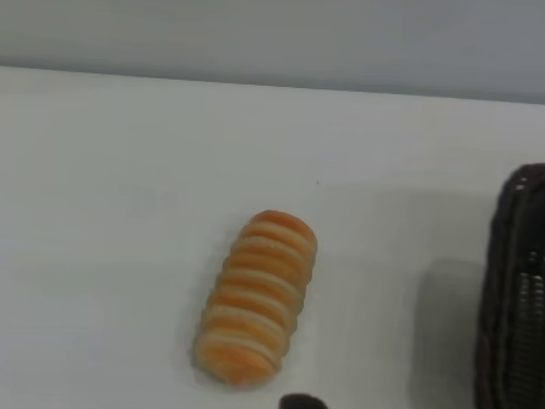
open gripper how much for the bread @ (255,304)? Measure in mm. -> roughly 62 mm
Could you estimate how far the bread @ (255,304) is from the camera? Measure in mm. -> It's about 515 mm away.
